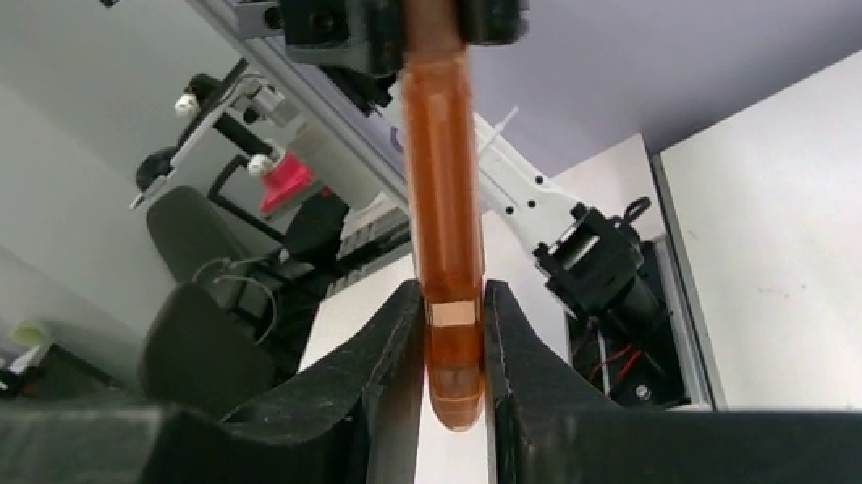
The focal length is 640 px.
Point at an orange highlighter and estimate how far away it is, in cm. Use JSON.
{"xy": [435, 78], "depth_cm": 10.6}
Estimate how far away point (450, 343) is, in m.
0.13
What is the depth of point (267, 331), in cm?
266.8
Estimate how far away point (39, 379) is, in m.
2.33
